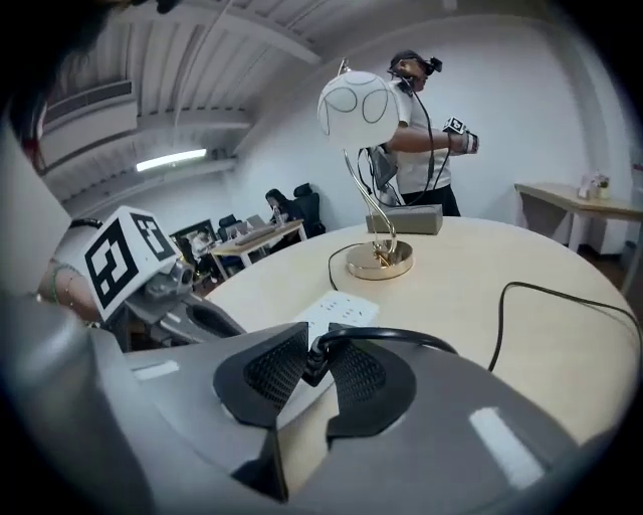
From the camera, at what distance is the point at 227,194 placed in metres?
3.106

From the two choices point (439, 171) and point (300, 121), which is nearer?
point (439, 171)

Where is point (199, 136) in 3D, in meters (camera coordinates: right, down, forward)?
(-2.206, -2.084, 1.862)

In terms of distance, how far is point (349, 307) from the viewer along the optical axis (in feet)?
0.641

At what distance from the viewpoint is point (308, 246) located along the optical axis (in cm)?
57.7

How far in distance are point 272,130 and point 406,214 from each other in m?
2.460

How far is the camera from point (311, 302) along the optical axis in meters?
0.269

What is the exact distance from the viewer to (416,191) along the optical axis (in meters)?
0.664

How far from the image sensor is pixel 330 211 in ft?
6.440

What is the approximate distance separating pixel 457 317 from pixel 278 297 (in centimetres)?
31.2

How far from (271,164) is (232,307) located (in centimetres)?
247.9

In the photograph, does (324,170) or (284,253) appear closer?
(284,253)

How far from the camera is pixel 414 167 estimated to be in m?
0.608

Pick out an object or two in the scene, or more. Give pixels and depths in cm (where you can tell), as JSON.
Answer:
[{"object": "grey box", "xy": [404, 218], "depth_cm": 42.2}, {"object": "person", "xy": [418, 112]}]

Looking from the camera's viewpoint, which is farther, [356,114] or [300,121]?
[300,121]

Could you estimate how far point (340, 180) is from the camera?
169.6 cm

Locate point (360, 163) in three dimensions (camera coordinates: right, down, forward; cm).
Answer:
(40.1, -95.2, 146.4)

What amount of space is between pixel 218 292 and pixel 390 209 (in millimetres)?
632
